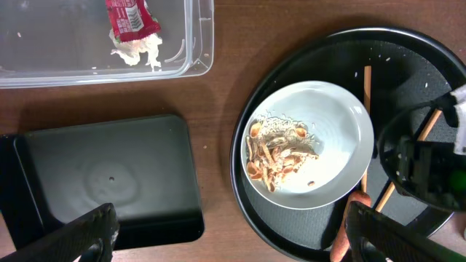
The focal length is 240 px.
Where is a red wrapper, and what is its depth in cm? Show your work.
Position in the image: (135, 25)
Endpoints: (110, 22), (149, 13)
Apparent size = sqrt((149 - 110)^2 + (22 - 13)^2) = 40 px
Actual size: about 4.5 cm
Distance from the camera = focal length * actual size / apparent size = 240 * 4.5 / 40 = 27.0 cm
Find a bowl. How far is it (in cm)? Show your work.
Position in the image: (313, 102)
Endpoints: (241, 145), (373, 145)
Apparent size = 373 - 241 = 132 px
Actual size: about 18.6 cm
Distance from the camera = focal length * actual size / apparent size = 240 * 18.6 / 132 = 33.8 cm
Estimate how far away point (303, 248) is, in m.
0.386
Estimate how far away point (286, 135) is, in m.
0.334
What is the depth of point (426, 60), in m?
0.322
